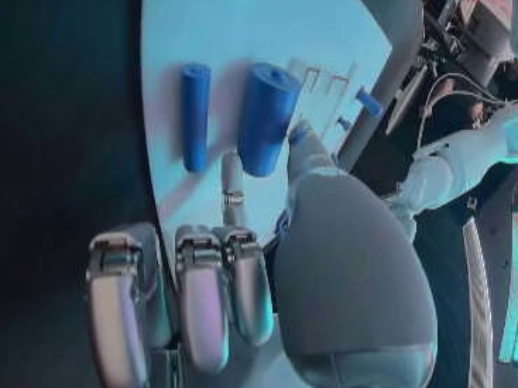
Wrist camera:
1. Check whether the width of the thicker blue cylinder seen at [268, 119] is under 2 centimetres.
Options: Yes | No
No
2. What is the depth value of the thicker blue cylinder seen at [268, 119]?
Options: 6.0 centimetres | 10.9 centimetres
10.9 centimetres
